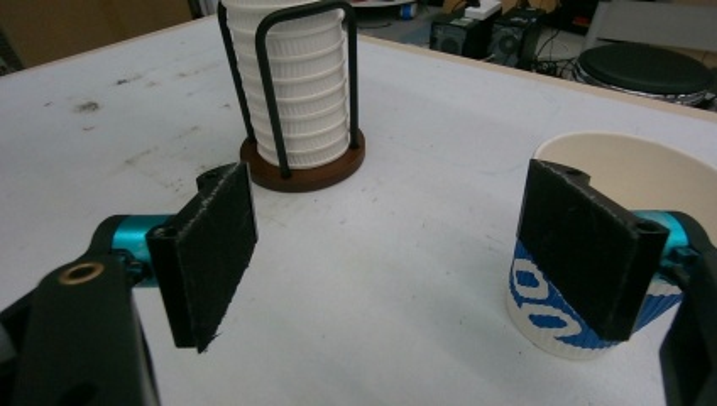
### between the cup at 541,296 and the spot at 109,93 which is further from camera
the spot at 109,93

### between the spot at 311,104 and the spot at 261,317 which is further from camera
the spot at 311,104

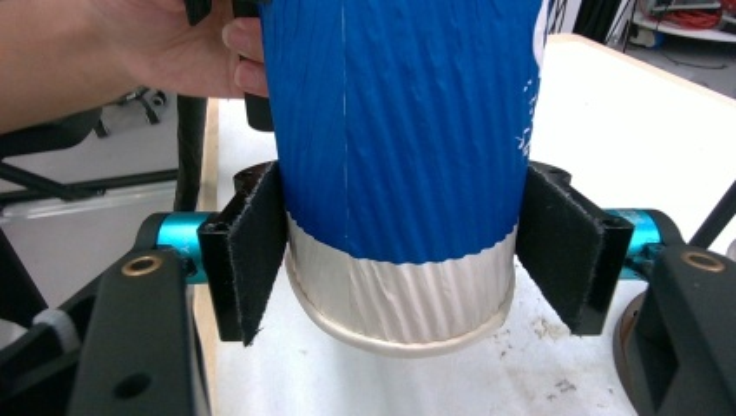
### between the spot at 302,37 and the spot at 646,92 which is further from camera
the spot at 646,92

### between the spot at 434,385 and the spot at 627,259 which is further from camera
the spot at 434,385

